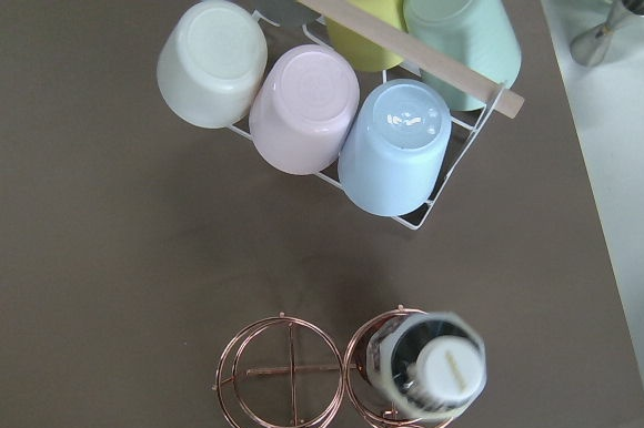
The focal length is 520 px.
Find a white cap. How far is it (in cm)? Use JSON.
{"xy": [450, 363], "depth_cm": 30.8}
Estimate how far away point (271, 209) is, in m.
0.484
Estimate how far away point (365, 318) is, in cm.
47.8
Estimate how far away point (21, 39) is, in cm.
49.7
